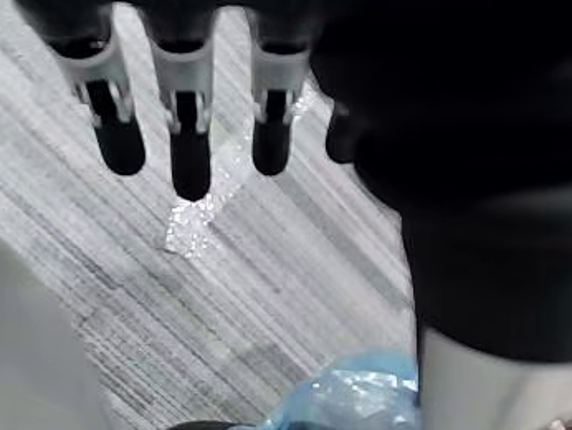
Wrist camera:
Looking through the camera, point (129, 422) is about 0.525 m away.
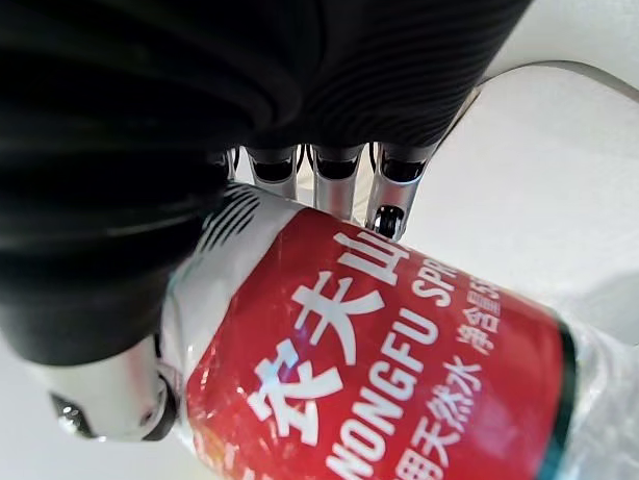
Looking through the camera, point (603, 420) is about 0.060 m away.
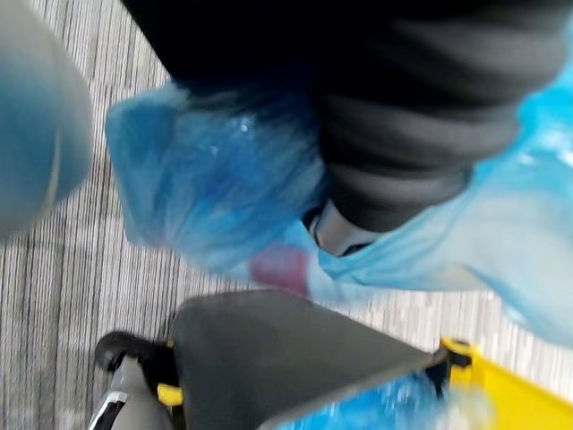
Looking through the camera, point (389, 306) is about 0.833 m away.
